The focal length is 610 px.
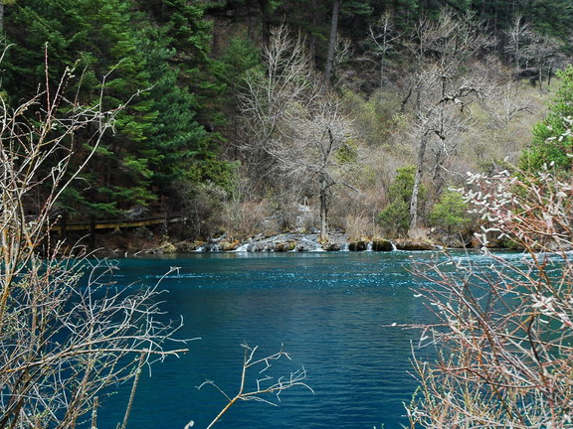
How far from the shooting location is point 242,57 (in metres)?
42.4

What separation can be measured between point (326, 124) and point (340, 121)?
1344mm

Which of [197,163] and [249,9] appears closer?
[197,163]

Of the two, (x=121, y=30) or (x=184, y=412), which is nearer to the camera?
(x=184, y=412)

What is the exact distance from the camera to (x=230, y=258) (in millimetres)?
29369

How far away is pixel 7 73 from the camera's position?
27304 millimetres

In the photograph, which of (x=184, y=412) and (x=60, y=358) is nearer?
(x=60, y=358)

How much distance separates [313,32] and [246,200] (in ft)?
62.9

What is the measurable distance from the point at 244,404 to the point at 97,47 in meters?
25.0

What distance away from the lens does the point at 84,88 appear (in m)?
26.8

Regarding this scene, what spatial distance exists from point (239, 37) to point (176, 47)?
7.80 metres

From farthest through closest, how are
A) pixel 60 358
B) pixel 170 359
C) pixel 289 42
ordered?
pixel 289 42
pixel 170 359
pixel 60 358

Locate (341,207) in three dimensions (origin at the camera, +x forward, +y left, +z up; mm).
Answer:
(36904, -3356, 453)

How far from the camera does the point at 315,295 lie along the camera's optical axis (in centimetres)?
1837

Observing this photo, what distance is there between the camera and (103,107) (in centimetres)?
2929

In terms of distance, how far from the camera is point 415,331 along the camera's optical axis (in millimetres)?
14236

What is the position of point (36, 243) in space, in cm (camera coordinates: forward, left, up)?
(350, 145, -17)

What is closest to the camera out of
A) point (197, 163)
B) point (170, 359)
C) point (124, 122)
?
point (170, 359)

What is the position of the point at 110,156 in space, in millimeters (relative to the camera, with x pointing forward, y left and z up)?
(31582, 9165, 3037)

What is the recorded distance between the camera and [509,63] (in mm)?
60779

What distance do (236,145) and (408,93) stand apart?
57.1 feet

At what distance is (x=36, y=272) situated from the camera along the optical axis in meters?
3.62

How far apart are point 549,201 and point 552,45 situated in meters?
63.0
